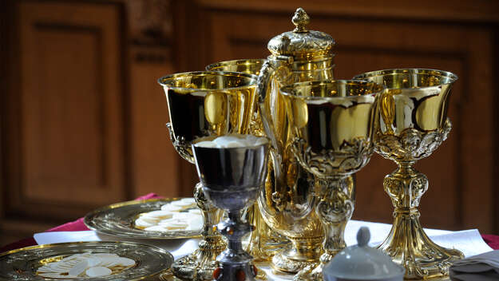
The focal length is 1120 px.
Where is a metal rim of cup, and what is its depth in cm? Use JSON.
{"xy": [408, 72], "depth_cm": 126.4}
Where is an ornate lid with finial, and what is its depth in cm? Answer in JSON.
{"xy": [302, 40], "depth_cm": 121.4}
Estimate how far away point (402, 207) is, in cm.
125.1
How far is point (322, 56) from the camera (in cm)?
121.9
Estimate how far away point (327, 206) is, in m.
1.136
